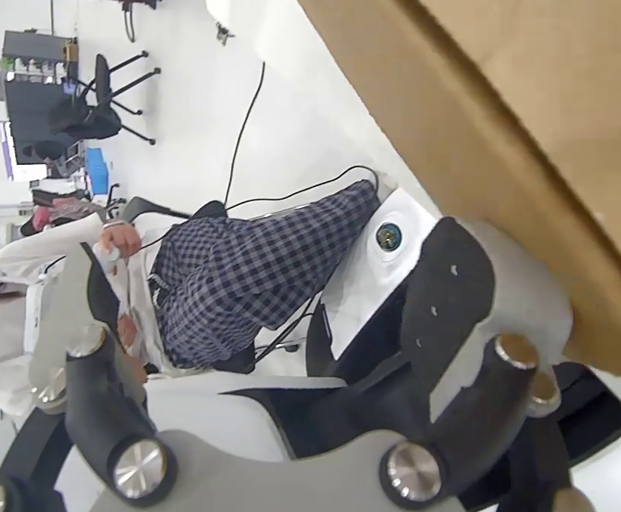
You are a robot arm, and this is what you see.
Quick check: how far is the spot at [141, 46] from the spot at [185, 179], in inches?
It's about 53.2 inches.
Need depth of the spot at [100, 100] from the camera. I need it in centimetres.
The depth is 251.4 centimetres.
